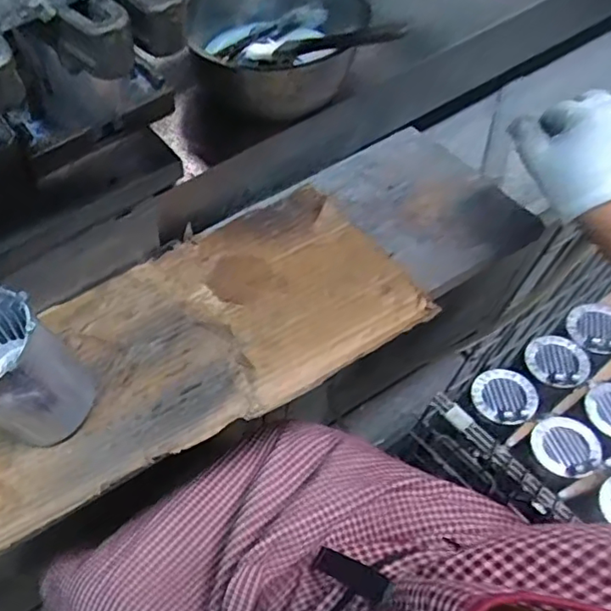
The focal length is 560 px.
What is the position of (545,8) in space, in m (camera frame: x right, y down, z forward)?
(0.257, -0.325, 0.781)

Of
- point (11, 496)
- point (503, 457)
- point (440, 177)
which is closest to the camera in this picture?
point (11, 496)

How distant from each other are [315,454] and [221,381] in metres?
0.199

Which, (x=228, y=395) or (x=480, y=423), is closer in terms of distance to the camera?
(x=228, y=395)

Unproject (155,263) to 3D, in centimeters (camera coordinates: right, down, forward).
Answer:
(-15.9, -4.3, 59.4)

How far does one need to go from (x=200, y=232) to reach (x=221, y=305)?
0.382 ft

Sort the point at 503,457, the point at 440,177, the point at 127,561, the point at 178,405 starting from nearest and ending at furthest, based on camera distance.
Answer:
the point at 178,405 < the point at 127,561 < the point at 440,177 < the point at 503,457

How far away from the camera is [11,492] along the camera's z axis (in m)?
0.421

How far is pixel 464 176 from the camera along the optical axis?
69.6 centimetres

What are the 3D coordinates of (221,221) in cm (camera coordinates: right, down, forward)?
(-9.7, -9.0, 64.9)

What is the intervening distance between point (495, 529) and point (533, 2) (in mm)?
581

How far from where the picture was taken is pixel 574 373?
893 millimetres

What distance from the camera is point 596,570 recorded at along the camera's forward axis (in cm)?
27.9

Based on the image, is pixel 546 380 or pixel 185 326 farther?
pixel 546 380

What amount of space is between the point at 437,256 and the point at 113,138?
0.336 m

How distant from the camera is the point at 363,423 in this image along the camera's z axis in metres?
1.349

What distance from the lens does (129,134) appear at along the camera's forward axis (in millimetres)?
549

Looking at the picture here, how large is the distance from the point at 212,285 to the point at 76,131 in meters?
0.189

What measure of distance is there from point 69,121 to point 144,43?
8.06 inches

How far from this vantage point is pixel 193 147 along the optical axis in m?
0.627

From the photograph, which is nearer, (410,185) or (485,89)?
(410,185)

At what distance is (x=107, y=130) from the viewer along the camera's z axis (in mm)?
532

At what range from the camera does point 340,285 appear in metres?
0.581
